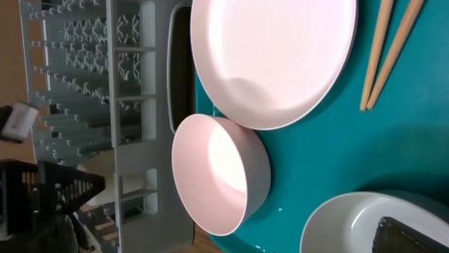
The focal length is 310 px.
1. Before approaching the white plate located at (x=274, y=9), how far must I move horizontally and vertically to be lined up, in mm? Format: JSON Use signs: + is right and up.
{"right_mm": 44, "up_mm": 44}
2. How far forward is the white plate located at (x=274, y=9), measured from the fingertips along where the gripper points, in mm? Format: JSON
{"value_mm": 220}
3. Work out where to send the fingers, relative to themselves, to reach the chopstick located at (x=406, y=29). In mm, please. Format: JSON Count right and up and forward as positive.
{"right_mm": 115, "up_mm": 41, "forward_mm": 130}
